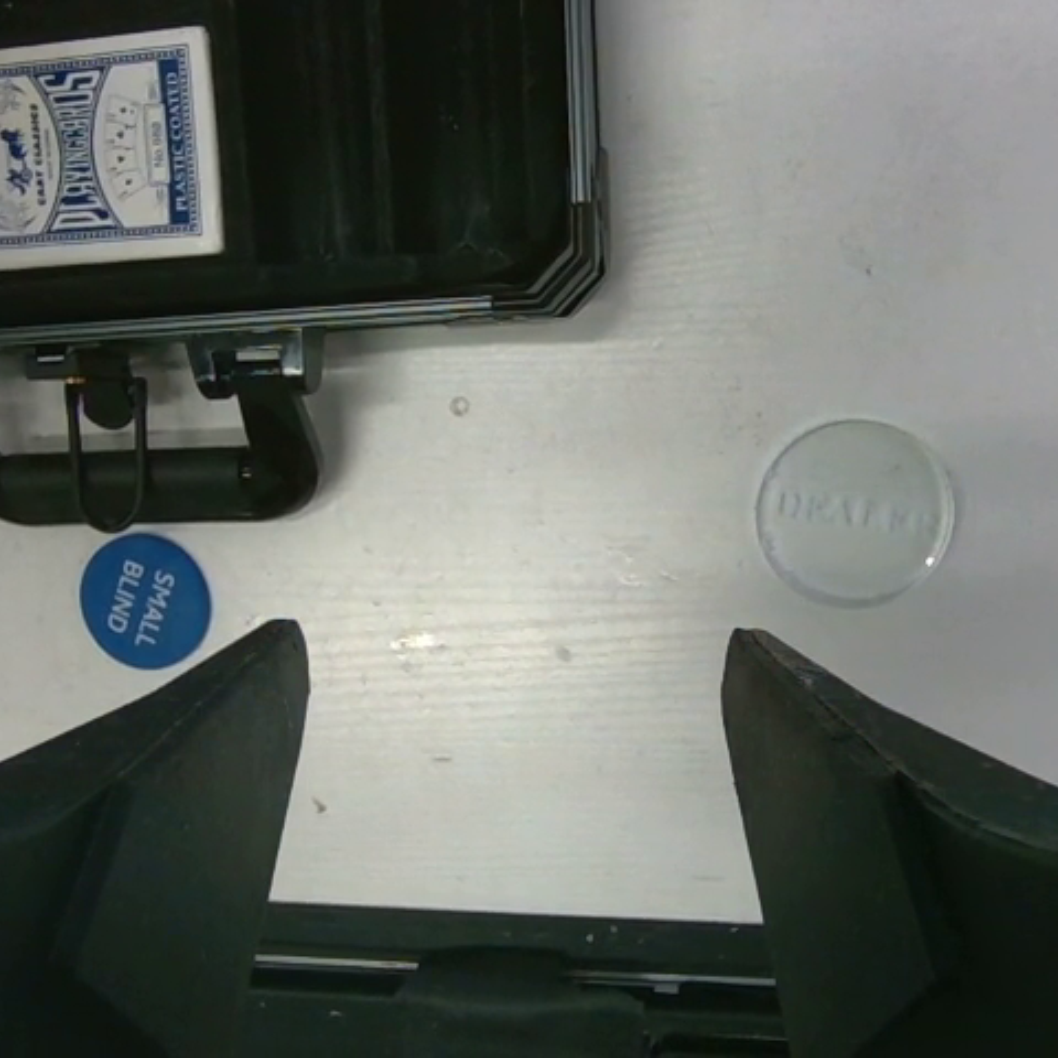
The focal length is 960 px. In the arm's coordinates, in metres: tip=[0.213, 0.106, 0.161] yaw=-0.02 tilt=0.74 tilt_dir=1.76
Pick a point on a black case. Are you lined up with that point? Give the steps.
Black case: pixel (404, 109)
Where the gripper would land if lowered straight down: (612, 508)
Gap right in the picture ~ -0.060 m
Gap up in the picture ~ 0.118 m
Picture right, in the arm's axes = (cos(yaw), sin(yaw)) = (cos(-0.02), sin(-0.02)) = (1.000, -0.020)
Picture up, in the arm's axes = (-sin(yaw), cos(yaw)) = (0.020, 1.000)
Move = gap right * picture right + gap up * picture up = -0.060 * (1.000, -0.020) + 0.118 * (0.020, 1.000) = (-0.058, 0.119) m
Goal = tip + move = (0.213, 0.106) + (-0.058, 0.119) = (0.155, 0.225) m
Length of the move = sqrt((-0.058)**2 + 0.119**2) = 0.132 m
Lined up (within 0.02 m)? 0.132 >= 0.02, so no
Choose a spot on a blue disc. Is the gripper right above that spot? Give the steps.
Blue disc: pixel (144, 583)
Where the gripper would land if lowered straight down: (612, 508)
Gap right in the picture ~ -0.164 m
Gap up in the picture ~ -0.031 m
Picture right, in the arm's axes = (cos(yaw), sin(yaw)) = (cos(-0.02), sin(-0.02)) = (1.000, -0.020)
Picture up, in the arm's axes = (-sin(yaw), cos(yaw)) = (0.020, 1.000)
Move = gap right * picture right + gap up * picture up = -0.164 * (1.000, -0.020) + (-0.031) * (0.020, 1.000) = (-0.165, -0.028) m
Goal = tip + move = (0.213, 0.106) + (-0.165, -0.028) = (0.048, 0.078) m
Length of the move = sqrt((-0.165)**2 + (-0.028)**2) = 0.167 m
Lined up (within 0.02 m)? 0.167 >= 0.02, so no
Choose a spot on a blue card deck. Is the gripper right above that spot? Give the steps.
Blue card deck: pixel (80, 133)
Where the gripper would land if lowered straight down: (612, 508)
Gap right in the picture ~ -0.163 m
Gap up in the picture ~ 0.115 m
Picture right, in the arm's axes = (cos(yaw), sin(yaw)) = (cos(-0.02), sin(-0.02)) = (1.000, -0.020)
Picture up, in the arm's axes = (-sin(yaw), cos(yaw)) = (0.020, 1.000)
Move = gap right * picture right + gap up * picture up = -0.163 * (1.000, -0.020) + 0.115 * (0.020, 1.000) = (-0.161, 0.118) m
Goal = tip + move = (0.213, 0.106) + (-0.161, 0.118) = (0.052, 0.224) m
Length of the move = sqrt((-0.161)**2 + 0.118**2) = 0.200 m
Lined up (within 0.02 m)? 0.200 >= 0.02, so no
